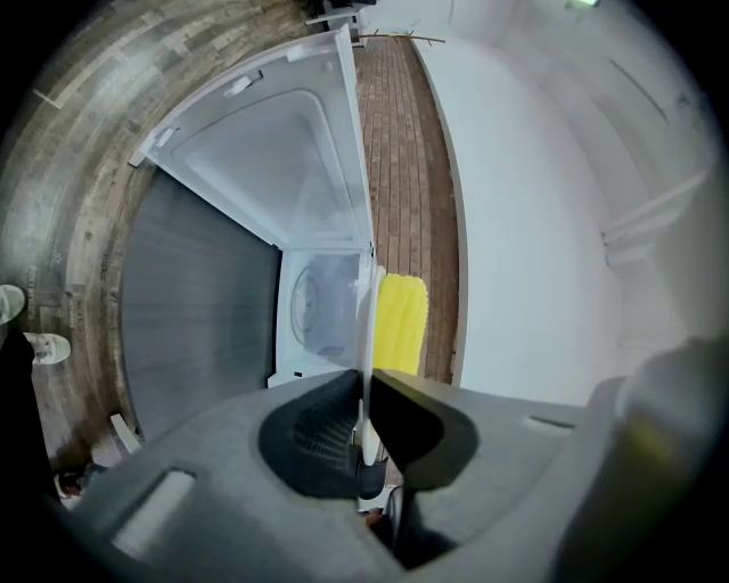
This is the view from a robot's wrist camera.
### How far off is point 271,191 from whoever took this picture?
Approximately 197 millimeters.

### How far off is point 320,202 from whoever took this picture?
Approximately 227 millimeters.

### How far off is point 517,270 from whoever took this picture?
Approximately 681 millimeters.

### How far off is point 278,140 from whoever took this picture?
Approximately 119 millimeters.

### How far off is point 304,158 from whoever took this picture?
Approximately 146 millimeters.

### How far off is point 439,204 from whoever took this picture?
Approximately 874 millimeters.

